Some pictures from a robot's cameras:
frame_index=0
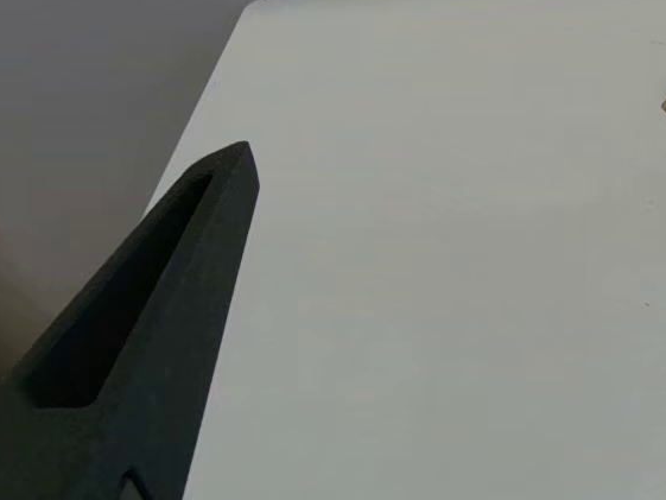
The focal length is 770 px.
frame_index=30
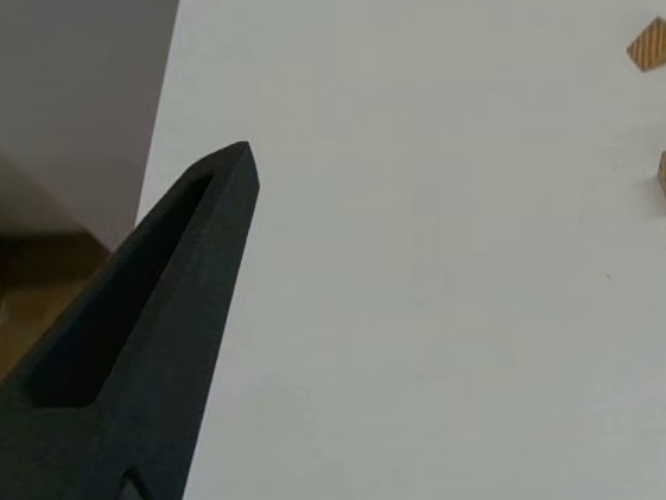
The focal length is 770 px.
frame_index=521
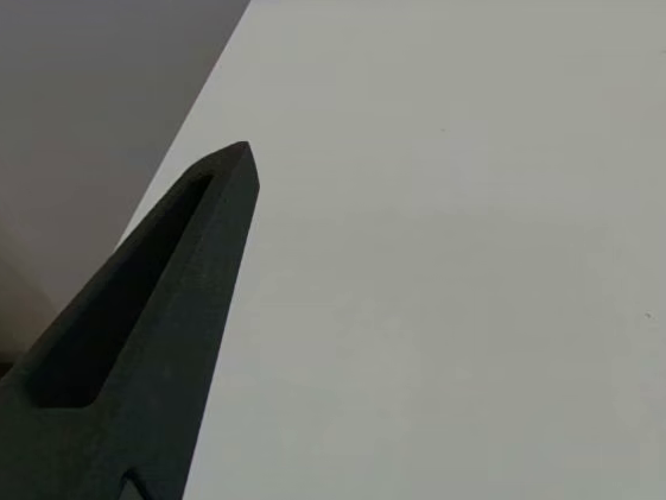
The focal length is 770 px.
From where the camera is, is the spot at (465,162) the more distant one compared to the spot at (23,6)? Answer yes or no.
no
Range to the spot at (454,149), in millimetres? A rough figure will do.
518 millimeters
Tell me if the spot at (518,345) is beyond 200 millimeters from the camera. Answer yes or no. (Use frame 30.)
yes
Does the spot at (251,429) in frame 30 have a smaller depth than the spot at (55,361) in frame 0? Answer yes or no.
no
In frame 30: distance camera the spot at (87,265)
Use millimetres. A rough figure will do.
1483 millimeters
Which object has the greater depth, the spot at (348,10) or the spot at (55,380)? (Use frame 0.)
the spot at (348,10)
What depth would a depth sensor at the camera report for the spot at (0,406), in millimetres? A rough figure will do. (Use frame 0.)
84 millimeters
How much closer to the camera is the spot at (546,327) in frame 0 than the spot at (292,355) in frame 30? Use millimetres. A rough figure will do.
89 millimeters
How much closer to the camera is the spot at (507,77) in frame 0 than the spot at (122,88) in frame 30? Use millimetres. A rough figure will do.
426 millimeters
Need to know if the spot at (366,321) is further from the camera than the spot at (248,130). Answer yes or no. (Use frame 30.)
no
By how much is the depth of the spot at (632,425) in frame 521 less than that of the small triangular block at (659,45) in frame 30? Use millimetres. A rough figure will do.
168 millimeters
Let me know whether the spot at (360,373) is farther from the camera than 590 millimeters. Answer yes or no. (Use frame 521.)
no
